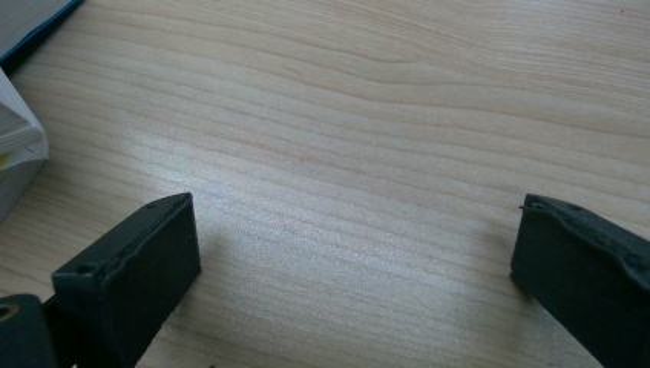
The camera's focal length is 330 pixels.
How far into the scene is the spot at pixel (495, 167), counting from the camera (centimetres)?
Answer:
10.9 cm
What is the distance between the spot at pixel (252, 29) and the spot at pixel (621, 86), measured point to point (centimetres)?
Answer:
14.0 cm
From the camera's point of view, is the spot at pixel (621, 86) more than 8 cm away? True or false?
Answer:
true
How far away from the viewer does the spot at pixel (154, 250) sit (centimetres)?
Answer:
6.6 cm
How far away from the viewer does the spot at pixel (511, 174) sit (centimetres)?
Answer:
10.8 cm
